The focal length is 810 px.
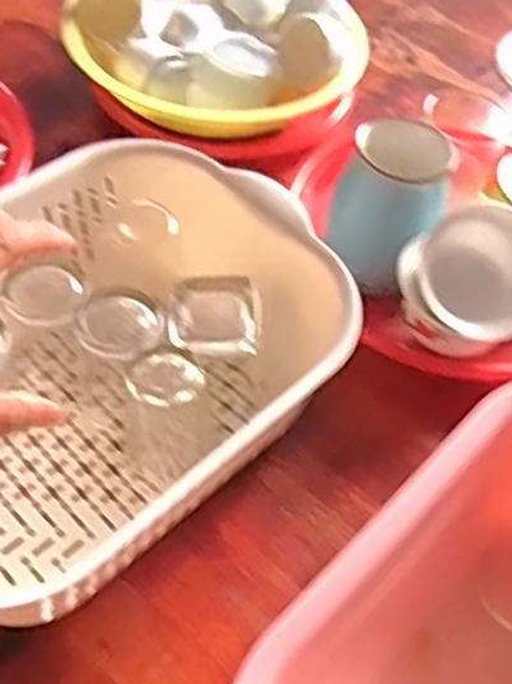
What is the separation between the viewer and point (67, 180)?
1.695 ft

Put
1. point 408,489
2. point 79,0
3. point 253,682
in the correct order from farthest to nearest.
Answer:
point 79,0 → point 408,489 → point 253,682

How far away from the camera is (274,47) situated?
2.195 feet

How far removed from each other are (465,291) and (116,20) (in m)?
0.398

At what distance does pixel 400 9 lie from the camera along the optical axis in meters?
0.846

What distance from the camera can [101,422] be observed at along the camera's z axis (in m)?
0.511

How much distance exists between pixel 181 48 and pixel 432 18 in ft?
1.024

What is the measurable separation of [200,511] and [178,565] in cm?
3.4

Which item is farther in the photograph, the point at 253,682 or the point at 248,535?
the point at 248,535

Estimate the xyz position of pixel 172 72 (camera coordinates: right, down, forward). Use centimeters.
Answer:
(-6.8, -22.1, 65.1)

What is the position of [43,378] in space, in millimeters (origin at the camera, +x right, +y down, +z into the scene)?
(-139, 24, 529)

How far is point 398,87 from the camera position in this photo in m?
0.768

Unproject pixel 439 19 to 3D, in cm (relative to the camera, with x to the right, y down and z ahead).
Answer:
(19.6, -34.5, 84.6)

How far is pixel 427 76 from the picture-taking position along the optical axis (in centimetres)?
77.9

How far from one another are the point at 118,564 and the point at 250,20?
1.632 feet

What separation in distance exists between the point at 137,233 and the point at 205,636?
23.2 centimetres

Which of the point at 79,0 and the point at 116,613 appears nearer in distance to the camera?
the point at 116,613

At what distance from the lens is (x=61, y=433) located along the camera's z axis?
0.503 metres

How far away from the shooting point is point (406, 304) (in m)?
0.526

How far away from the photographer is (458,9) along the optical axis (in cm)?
86.3

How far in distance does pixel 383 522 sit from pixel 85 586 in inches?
6.29

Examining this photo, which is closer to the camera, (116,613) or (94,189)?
(116,613)

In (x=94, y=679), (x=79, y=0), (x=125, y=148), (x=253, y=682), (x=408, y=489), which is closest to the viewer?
(x=253, y=682)
